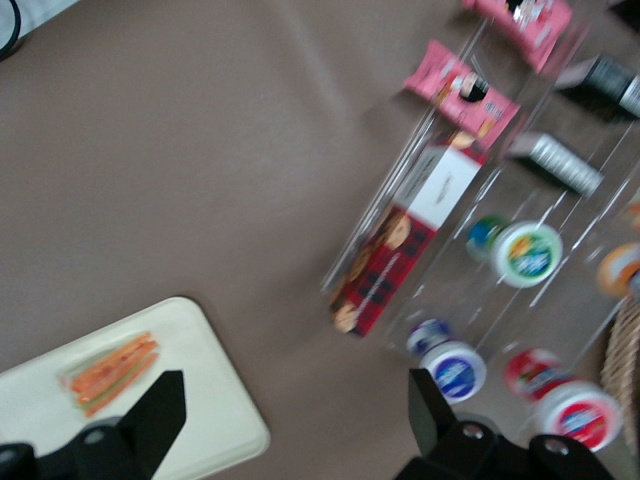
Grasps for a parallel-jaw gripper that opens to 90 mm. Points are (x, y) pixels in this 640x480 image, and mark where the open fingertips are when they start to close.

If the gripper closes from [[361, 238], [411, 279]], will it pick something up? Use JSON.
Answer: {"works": true}

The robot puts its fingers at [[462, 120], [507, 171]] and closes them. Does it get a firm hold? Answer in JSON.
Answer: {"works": false, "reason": "slips"}

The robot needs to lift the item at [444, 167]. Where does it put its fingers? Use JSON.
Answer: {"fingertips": [[377, 219], [426, 250]]}

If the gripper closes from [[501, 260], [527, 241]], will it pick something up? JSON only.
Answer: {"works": false, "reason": "too_narrow"}

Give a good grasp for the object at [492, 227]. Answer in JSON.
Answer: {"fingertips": [[494, 285], [532, 210]]}

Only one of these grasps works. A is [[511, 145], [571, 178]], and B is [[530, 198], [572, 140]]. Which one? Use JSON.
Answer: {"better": "B", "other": "finger_hits_object"}

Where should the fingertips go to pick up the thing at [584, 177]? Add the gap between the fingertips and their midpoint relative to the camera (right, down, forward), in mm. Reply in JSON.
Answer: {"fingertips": [[530, 189], [565, 143]], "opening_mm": 54, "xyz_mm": [220, -73, 378]}

